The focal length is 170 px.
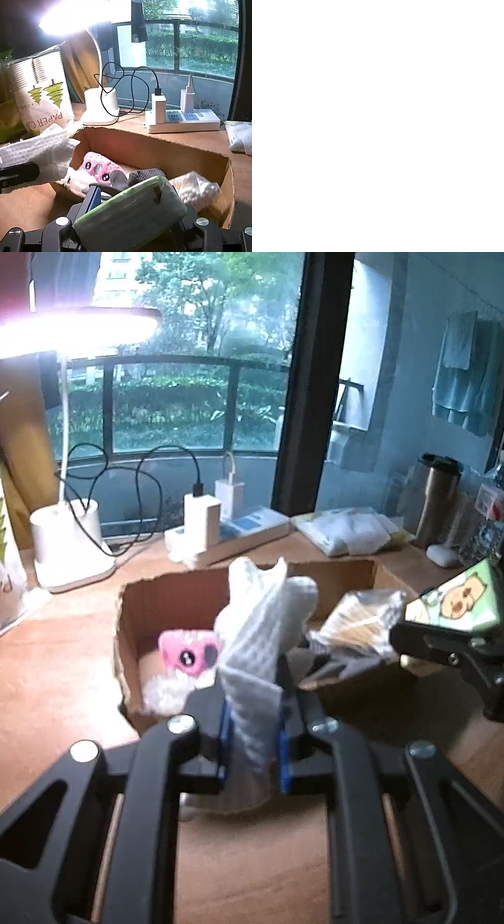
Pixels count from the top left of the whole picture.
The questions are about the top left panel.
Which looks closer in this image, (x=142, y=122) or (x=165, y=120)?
(x=165, y=120)

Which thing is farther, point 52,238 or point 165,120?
point 165,120

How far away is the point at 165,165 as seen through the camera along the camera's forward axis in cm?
26.1

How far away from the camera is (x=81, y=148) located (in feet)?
1.01

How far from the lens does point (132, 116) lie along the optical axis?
0.48m

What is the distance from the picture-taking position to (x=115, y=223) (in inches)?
2.34

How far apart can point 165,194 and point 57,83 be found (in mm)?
384

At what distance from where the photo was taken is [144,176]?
235mm

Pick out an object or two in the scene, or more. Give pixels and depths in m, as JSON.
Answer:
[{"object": "white foam bag", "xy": [196, 189], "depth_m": 0.158}, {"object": "green tissue pack", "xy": [131, 223], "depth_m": 0.059}, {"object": "cardboard box", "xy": [161, 147], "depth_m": 0.255}, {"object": "paper-cup bag", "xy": [42, 95], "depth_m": 0.365}, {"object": "power strip", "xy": [183, 120], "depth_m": 0.385}]

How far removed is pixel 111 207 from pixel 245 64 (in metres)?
0.49

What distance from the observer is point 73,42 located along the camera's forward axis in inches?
16.87

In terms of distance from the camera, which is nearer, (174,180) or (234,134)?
(174,180)

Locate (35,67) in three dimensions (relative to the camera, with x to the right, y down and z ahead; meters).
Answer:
(-0.215, -0.147, 0.344)

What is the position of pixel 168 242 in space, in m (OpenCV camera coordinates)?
(0.053, 0.146, 0.169)

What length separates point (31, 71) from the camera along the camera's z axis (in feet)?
1.12

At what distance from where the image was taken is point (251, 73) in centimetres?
35.9

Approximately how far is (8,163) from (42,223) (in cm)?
13.9

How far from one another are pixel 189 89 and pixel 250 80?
0.660ft
